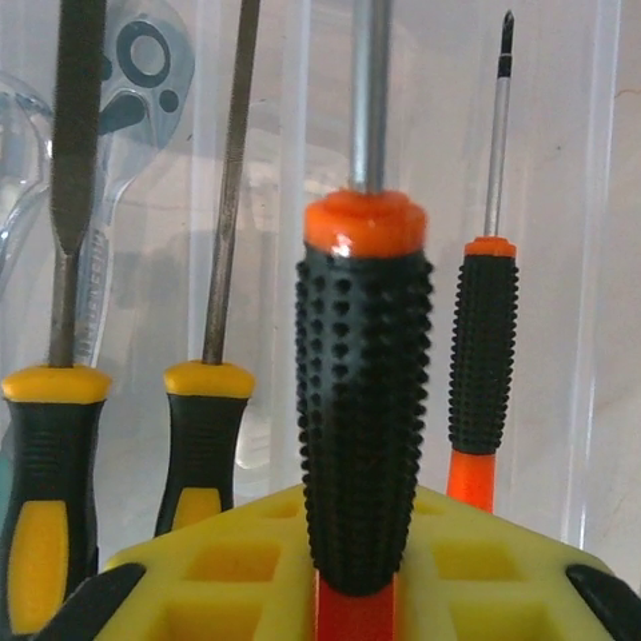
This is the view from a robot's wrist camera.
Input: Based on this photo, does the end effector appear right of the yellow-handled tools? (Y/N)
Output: Y.
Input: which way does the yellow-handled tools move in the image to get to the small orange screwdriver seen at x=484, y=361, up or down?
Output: up
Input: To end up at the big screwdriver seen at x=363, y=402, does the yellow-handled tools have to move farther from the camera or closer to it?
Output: closer
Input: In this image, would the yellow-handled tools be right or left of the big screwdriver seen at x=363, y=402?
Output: left
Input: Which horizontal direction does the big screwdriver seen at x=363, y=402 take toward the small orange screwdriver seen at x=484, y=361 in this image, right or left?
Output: right
